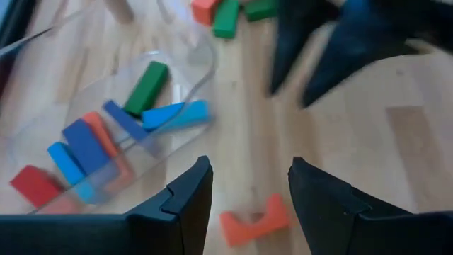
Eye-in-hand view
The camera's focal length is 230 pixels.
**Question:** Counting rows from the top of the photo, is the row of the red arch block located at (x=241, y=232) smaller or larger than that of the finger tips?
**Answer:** Larger.

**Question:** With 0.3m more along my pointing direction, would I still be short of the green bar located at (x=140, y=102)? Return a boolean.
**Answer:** False

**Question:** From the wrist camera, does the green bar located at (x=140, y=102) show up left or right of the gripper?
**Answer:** Left.

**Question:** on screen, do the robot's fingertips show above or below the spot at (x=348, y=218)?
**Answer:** Above.

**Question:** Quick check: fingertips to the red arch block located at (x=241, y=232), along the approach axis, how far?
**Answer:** Around 0.063m.

